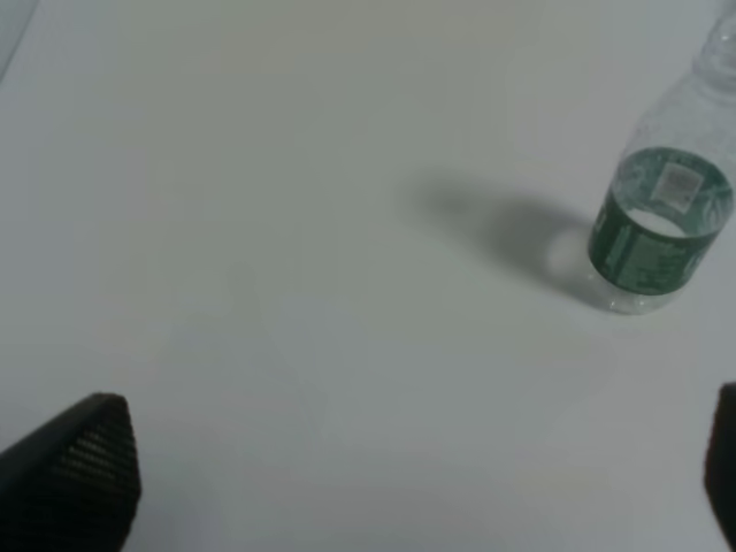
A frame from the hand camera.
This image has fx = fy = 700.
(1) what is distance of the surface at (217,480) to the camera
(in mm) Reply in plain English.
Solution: The camera is separated from the surface at (217,480) by 331 millimetres.
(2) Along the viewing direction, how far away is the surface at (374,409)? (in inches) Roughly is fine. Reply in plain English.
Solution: Looking through the camera, the surface at (374,409) is about 14 inches away.
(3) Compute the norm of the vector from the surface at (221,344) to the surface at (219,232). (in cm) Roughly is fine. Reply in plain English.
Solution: A straight line from the surface at (221,344) to the surface at (219,232) would be 8 centimetres long.
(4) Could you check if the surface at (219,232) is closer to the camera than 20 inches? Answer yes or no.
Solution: yes
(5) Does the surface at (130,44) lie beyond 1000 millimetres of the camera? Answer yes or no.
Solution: no
